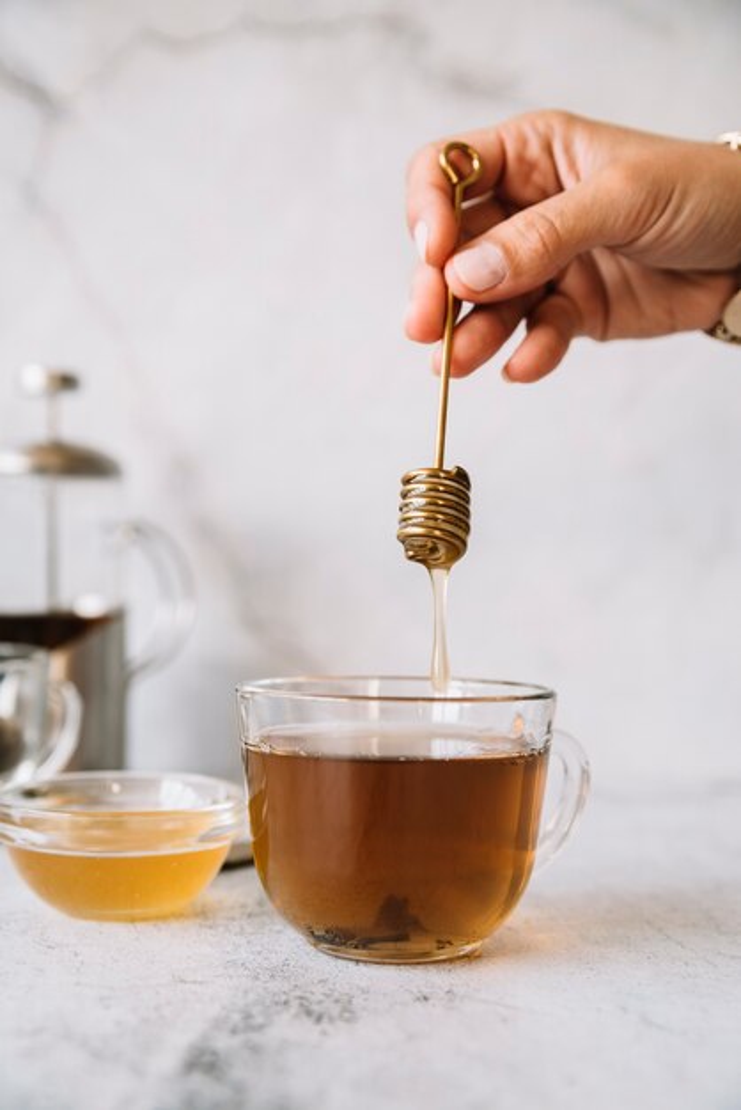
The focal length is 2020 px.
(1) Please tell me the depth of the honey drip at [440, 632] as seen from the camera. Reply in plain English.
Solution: In this image, the depth of the honey drip at [440, 632] is roughly 0.672 m.
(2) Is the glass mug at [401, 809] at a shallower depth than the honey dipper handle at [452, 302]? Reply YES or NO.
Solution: YES
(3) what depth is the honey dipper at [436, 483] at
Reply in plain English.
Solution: The scene depth at the honey dipper at [436, 483] is 0.653 m.
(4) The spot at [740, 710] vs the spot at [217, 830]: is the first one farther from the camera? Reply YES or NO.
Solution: YES
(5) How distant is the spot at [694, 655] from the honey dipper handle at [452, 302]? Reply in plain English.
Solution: The honey dipper handle at [452, 302] and the spot at [694, 655] sit about 0.353 m from each other.
